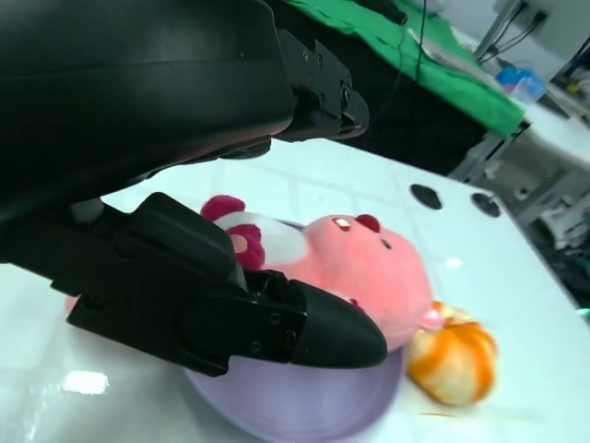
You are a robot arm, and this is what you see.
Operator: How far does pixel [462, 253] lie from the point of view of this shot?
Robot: About 50.5 cm from the camera.
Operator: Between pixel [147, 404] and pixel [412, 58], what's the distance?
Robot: About 78.6 cm.
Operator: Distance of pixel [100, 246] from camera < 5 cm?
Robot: no
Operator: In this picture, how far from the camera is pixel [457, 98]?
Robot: Its depth is about 81.3 cm.
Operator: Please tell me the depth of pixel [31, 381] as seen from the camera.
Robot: 21.1 cm, roughly.
